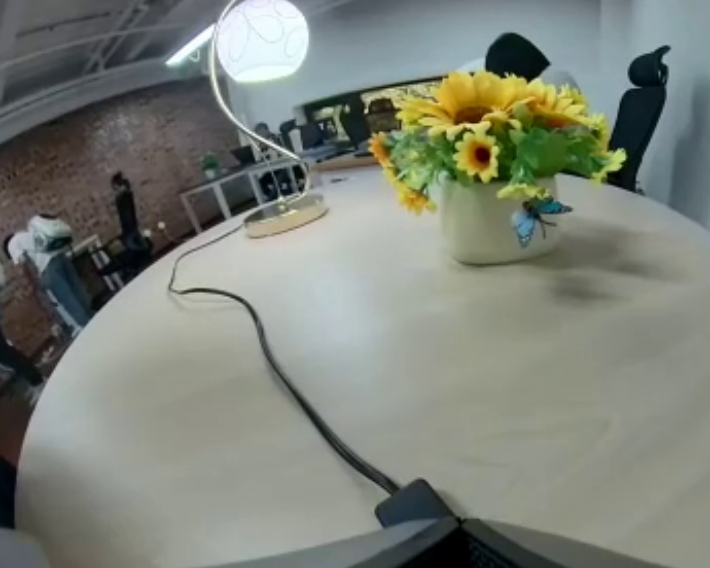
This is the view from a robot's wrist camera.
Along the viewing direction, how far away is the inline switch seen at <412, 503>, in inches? Maybe 4.1 inches.
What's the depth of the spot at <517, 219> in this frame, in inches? I'd say 7.8 inches.
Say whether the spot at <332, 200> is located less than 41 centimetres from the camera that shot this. No
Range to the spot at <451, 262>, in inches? Maybe 11.9 inches.
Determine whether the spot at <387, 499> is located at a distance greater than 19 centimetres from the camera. No
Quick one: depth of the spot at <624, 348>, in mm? It's about 143 millimetres away.
